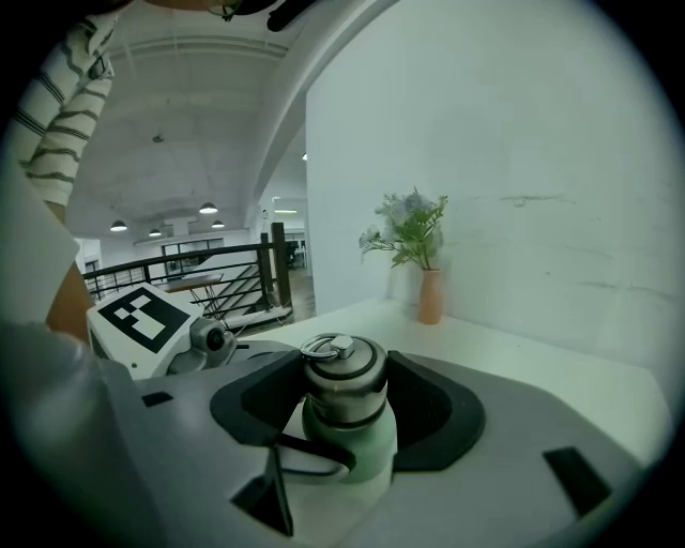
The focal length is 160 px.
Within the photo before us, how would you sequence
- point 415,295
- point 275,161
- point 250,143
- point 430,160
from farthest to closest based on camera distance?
point 250,143 → point 275,161 → point 415,295 → point 430,160

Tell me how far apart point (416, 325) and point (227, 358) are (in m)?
0.378

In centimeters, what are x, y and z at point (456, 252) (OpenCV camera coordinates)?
(27.7, -5.5, 34.6)

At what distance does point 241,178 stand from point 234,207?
887mm

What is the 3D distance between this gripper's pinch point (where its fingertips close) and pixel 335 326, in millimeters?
295

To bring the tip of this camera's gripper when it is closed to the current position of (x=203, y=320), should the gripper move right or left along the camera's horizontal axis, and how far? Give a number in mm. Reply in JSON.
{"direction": "left", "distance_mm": 107}

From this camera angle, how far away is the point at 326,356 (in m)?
0.085

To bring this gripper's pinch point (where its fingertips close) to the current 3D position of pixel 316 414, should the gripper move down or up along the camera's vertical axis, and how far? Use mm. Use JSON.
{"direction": "down", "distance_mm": 37}

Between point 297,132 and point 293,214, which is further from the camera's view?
point 293,214

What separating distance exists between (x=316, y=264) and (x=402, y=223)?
0.795m

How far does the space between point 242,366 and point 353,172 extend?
27.65 inches

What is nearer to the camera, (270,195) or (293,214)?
(270,195)

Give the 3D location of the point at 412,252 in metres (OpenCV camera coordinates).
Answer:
(0.156, -0.051, 0.344)

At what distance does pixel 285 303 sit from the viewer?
2242mm

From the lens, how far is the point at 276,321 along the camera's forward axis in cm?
205.5

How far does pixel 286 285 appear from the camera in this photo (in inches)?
86.68

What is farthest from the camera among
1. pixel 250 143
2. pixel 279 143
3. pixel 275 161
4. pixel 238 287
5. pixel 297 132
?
pixel 250 143

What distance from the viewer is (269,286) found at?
252.0 centimetres

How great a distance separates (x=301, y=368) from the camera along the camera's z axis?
0.285 ft

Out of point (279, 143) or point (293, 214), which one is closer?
point (279, 143)

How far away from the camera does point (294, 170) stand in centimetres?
368.2

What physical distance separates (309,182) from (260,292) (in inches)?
79.19

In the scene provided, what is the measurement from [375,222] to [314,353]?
532 mm

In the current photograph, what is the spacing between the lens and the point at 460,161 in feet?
0.935

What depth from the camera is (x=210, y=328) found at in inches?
4.04

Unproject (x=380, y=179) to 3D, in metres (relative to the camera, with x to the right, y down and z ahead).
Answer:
(0.126, -0.322, 0.492)

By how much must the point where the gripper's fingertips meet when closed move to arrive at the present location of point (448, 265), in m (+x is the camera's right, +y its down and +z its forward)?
(0.276, -0.075, 0.262)
